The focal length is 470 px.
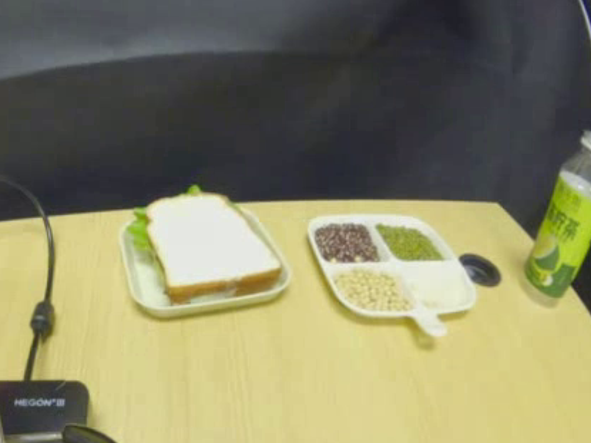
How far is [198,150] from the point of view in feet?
2.03

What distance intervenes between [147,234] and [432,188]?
0.54 meters

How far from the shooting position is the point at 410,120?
2.312 feet

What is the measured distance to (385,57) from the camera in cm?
63.6

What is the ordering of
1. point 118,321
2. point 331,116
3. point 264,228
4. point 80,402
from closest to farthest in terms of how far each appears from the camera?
point 80,402 < point 118,321 < point 264,228 < point 331,116

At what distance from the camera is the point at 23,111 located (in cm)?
50.0

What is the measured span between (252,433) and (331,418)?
6.2cm

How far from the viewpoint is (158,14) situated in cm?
51.1

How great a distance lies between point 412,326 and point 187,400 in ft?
0.73

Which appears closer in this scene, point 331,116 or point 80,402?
point 80,402

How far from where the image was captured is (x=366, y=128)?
0.69 m

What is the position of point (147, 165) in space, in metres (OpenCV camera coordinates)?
(-0.196, -0.088, 0.604)

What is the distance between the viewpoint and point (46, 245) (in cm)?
43.8

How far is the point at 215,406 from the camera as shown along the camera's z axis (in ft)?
1.00

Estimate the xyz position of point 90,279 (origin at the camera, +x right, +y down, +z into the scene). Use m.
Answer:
(-0.195, 0.062, 0.402)

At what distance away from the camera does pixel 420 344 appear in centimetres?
39.7

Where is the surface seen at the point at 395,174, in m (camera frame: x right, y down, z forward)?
(0.172, -0.090, 0.751)

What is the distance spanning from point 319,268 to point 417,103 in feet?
1.28

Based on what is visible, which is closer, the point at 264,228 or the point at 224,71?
the point at 264,228

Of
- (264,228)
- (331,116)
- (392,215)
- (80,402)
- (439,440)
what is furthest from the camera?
(331,116)

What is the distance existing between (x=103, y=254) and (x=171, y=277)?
0.11 m

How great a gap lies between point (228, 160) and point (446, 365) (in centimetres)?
41.6

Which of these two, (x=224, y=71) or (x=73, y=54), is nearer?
(x=73, y=54)
